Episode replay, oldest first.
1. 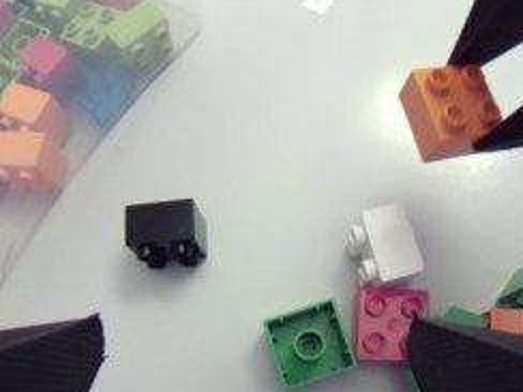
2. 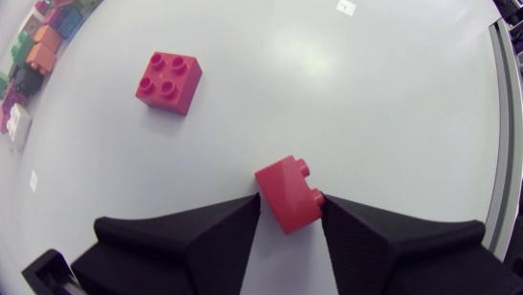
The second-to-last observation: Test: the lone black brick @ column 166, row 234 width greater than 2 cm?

Yes.

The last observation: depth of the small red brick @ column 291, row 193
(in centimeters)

Roughly 9.7 cm.

